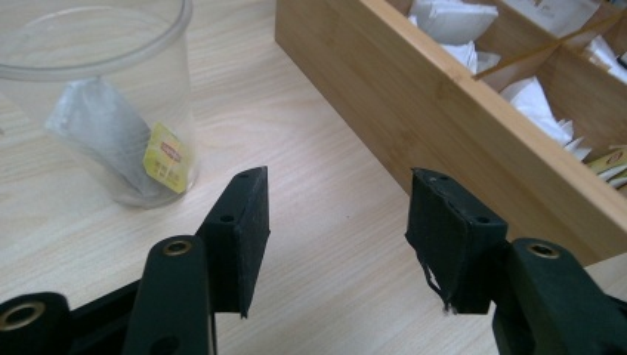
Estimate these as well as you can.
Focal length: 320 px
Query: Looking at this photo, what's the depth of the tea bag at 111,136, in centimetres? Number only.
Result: 11.2
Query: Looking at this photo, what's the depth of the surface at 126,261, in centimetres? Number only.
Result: 14.9
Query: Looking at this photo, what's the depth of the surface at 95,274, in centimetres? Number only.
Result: 14.4
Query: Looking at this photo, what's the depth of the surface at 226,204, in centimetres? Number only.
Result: 8.1
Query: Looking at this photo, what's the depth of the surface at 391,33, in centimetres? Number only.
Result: 15.2
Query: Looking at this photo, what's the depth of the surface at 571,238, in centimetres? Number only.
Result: 11.9
